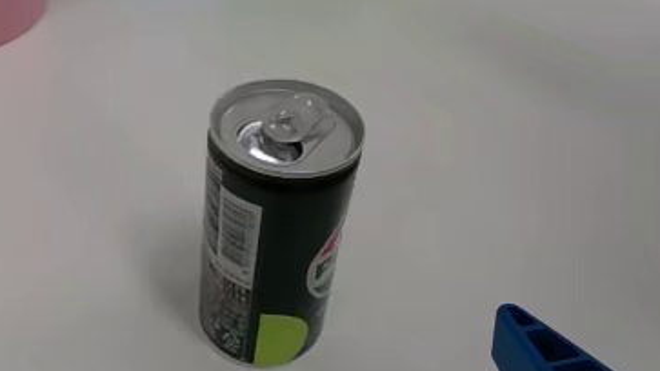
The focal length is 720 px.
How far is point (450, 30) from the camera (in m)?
0.503
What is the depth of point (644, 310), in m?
0.320
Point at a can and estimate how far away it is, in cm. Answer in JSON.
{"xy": [280, 222], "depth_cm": 23.4}
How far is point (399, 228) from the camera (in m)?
0.348
